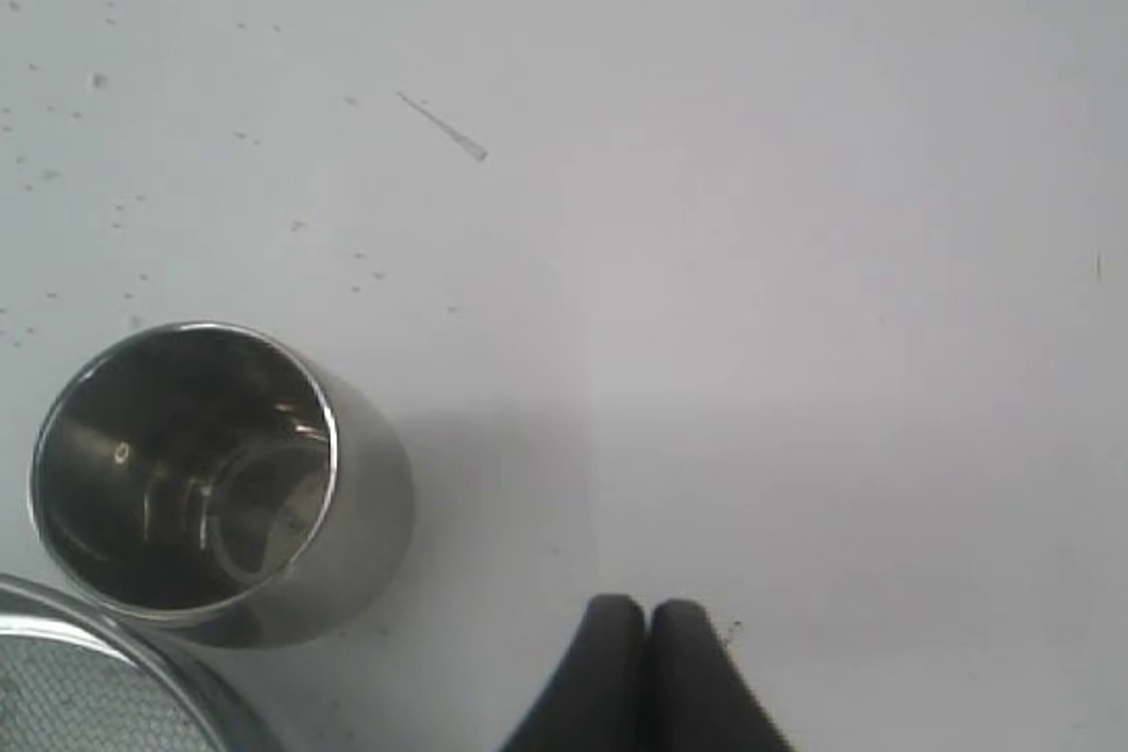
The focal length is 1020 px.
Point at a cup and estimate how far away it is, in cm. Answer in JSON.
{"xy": [222, 492], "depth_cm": 30.7}
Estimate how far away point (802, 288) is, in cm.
33.6
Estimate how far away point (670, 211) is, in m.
0.34
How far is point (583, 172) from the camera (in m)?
0.35
